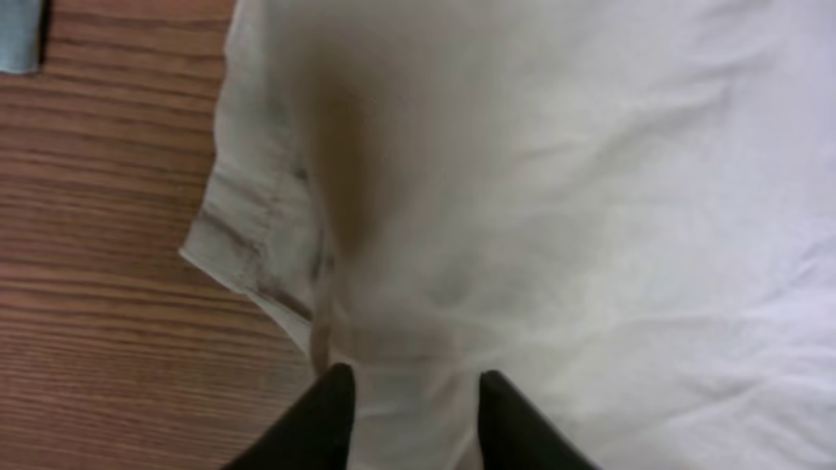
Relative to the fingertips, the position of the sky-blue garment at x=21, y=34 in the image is higher.
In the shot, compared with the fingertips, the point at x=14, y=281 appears higher.
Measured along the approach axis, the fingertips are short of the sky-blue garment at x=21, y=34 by 9.2 cm.
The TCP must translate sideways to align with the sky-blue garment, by 13.9 cm left.
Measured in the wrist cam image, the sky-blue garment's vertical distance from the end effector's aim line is 7.1 cm up.
